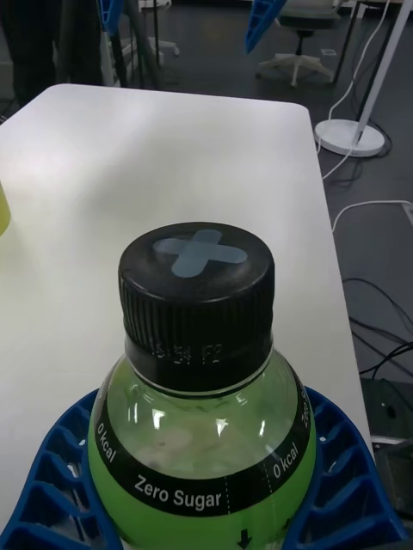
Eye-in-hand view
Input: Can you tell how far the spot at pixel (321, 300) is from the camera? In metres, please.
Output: approximately 0.388 metres
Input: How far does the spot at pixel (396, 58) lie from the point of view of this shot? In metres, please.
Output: approximately 3.670 metres
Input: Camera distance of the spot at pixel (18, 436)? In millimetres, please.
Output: approximately 271 millimetres
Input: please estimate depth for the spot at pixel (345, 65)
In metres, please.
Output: approximately 3.317 metres
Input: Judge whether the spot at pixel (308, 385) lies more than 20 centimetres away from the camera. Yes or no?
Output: yes
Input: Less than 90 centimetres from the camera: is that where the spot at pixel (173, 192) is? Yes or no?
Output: yes
